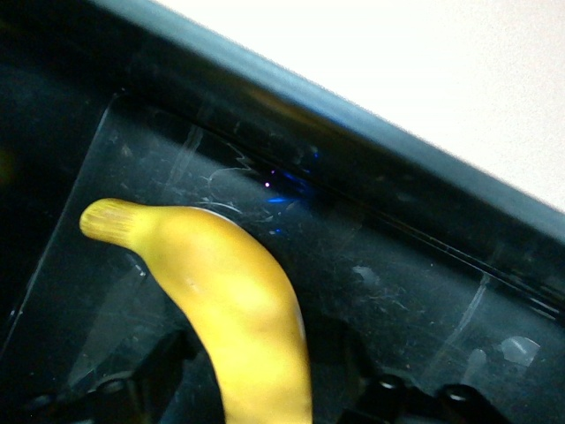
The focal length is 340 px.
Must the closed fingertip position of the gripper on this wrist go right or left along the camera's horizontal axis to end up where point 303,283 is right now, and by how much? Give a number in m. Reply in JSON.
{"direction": "right", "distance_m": 0.018}

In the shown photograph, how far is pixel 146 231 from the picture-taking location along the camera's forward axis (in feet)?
0.410

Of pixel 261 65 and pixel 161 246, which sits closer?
pixel 261 65

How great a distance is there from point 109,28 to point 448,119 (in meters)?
0.129

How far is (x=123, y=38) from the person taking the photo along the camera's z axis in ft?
0.316

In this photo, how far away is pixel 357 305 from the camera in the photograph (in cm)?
15.1

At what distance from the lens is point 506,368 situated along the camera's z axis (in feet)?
0.503

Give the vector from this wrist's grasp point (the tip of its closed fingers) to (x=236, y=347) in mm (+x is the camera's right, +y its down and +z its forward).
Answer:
(-6, -19, -51)

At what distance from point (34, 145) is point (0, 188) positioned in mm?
18

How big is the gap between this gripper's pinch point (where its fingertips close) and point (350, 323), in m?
0.044

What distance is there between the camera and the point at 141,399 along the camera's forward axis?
11.6 cm

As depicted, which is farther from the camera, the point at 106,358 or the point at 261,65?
the point at 106,358

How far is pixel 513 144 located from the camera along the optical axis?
0.478 feet

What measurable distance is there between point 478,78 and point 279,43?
0.280 feet

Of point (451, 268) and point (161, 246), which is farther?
point (451, 268)

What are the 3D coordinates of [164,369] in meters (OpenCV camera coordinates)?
(-0.048, 0.062, 0.136)

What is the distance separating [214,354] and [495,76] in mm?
158

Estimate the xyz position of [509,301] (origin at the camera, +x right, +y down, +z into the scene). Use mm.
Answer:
(99, 38, 150)

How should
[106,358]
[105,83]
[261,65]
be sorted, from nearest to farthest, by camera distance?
[261,65], [105,83], [106,358]

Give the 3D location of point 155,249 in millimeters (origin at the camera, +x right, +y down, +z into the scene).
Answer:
(-46, 12, 122)

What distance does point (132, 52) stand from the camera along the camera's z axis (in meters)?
0.103

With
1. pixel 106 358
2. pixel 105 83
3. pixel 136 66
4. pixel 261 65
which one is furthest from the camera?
pixel 106 358

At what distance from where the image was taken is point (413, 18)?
141 millimetres

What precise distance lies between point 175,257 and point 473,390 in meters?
0.102

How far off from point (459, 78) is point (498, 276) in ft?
0.284

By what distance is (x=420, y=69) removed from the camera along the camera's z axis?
143 mm
